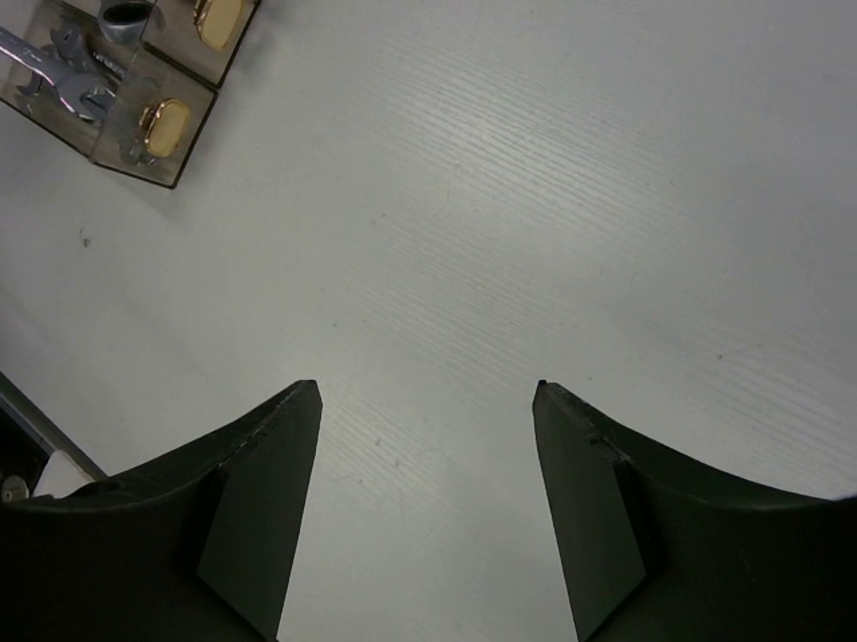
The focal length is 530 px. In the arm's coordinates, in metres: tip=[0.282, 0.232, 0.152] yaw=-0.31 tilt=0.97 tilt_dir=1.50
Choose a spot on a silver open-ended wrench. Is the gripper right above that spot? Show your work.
Silver open-ended wrench: pixel (85, 94)
Going straight down, the gripper lands at: (517, 376)
Gap right in the picture ≈ -0.318 m
Gap up in the picture ≈ 0.209 m
Picture right, in the arm's axes = (cos(yaw), sin(yaw)) = (cos(-0.31), sin(-0.31)) = (0.952, -0.305)
Picture up, in the arm's axes = (-sin(yaw), cos(yaw)) = (0.305, 0.952)
Move = gap right * picture right + gap up * picture up = -0.318 * (0.952, -0.305) + 0.209 * (0.305, 0.952) = (-0.239, 0.296) m
Target = tip + move = (0.282, 0.232) + (-0.239, 0.296) = (0.043, 0.528) m
Distance to move = sqrt((-0.239)^2 + 0.296^2) = 0.380 m
Lined up (within 0.02 m)? 0.380 >= 0.02, so no
